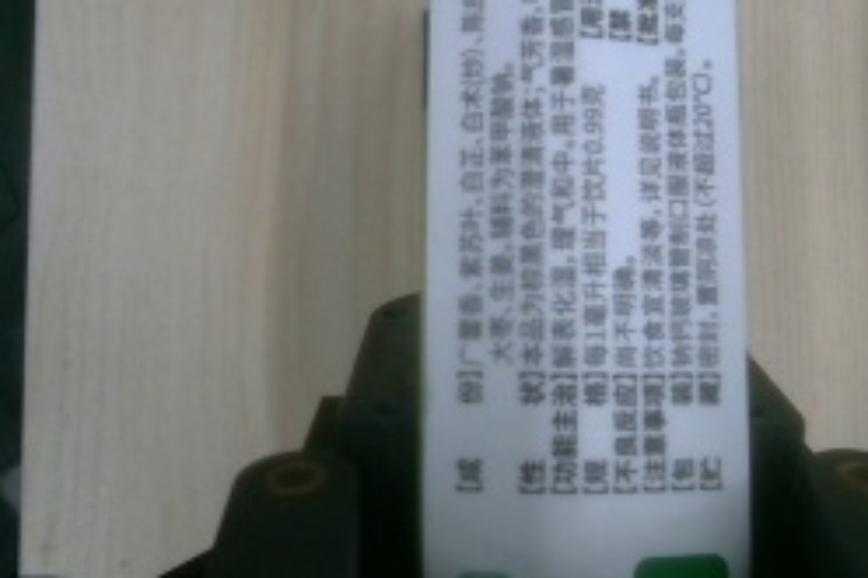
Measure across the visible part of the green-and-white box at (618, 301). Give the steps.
Real size ≈ 2.9 cm
Endpoints: (425, 301), (743, 301)
Size in the image = 743 - 425 = 318 px
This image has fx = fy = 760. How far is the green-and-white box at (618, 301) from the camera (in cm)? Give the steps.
Depth = focal length * real size / size in the image = 760 * 2.9 / 318 = 6.9 cm
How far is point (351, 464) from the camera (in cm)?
7.6
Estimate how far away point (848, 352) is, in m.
0.165
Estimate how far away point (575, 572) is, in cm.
6.6
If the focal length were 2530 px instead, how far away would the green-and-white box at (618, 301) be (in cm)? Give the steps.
Depth = focal length * real size / size in the image = 2530 * 2.9 / 318 = 23.1 cm
